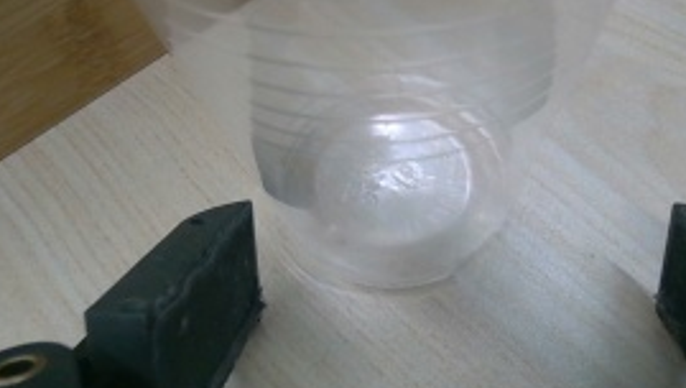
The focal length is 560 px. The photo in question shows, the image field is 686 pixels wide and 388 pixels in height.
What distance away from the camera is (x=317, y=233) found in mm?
112

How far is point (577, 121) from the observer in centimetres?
12.0

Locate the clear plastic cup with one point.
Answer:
(386, 167)

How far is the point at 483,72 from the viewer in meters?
0.127

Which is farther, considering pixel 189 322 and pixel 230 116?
pixel 230 116

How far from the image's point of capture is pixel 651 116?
0.119 meters

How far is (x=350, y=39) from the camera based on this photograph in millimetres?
138

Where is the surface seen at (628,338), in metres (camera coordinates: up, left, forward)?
(-0.026, -0.052, 0.096)

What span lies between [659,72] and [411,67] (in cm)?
6.0

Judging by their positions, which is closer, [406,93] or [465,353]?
[465,353]

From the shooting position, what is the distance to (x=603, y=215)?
0.108 meters

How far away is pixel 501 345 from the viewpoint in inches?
3.86

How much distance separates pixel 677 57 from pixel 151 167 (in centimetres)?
12.6

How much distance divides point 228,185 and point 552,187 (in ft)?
0.225

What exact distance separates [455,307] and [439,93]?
49mm

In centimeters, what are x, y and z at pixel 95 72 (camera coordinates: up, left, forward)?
(2.8, 5.5, 13.3)

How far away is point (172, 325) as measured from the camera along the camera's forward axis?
0.212 feet

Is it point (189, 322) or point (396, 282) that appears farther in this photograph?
point (396, 282)
